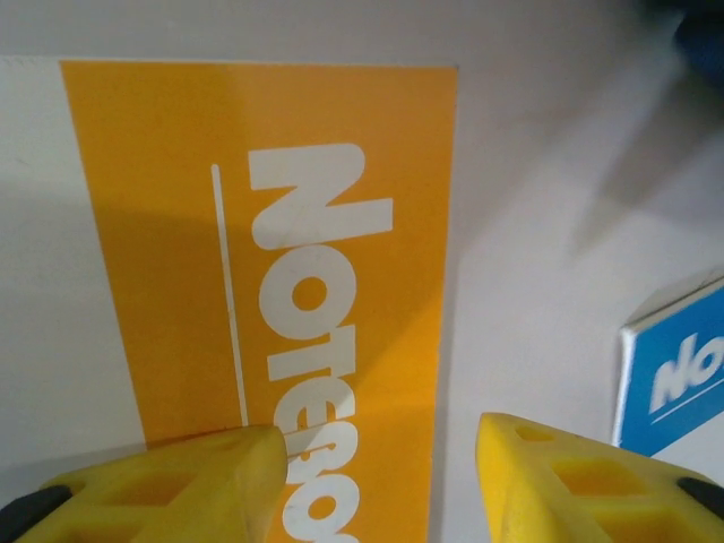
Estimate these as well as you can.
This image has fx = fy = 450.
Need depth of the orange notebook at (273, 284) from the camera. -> about 78 mm
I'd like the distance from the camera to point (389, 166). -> about 80 mm
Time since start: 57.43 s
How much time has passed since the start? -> 57.43 s have passed since the start.
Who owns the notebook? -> Can't tell from the photo
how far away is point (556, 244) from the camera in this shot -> about 104 mm
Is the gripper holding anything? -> Nothing that I can see
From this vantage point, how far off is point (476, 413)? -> about 113 mm
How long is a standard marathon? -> A standard marathon is about 42.2 kilometres long.
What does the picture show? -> Two open yellow gripper fingers are over a pale surface with an orange and white notebook and a blue and white item at the right edge.
